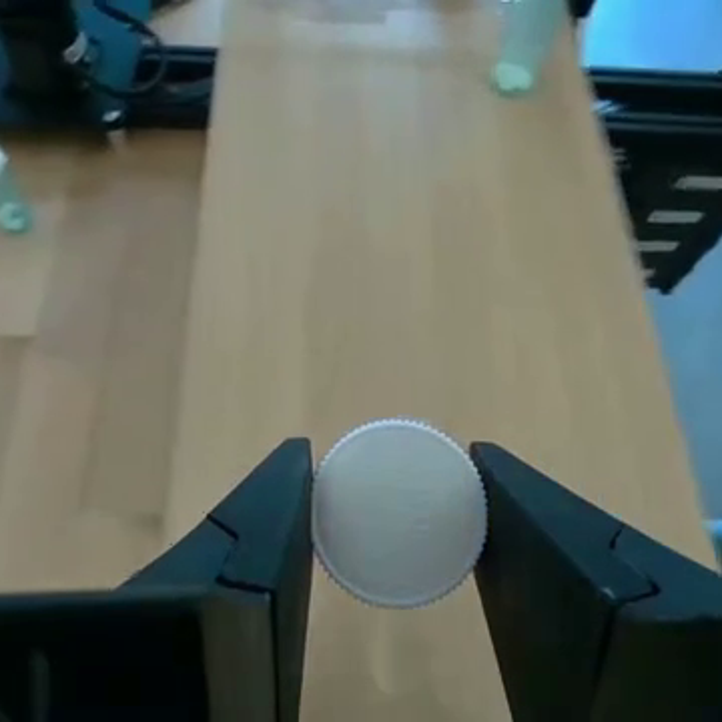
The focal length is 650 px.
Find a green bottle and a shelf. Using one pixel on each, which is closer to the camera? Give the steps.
Green bottle: at (514, 59), depth: about 32.7 cm
Shelf: at (434, 239), depth: about 29.2 cm
Compare the depths: 29.2 < 32.7
Answer: shelf
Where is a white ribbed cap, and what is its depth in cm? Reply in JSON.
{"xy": [398, 510], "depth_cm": 9.7}
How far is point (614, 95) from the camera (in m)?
0.54
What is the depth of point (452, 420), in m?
0.25
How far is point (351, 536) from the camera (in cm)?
9.6
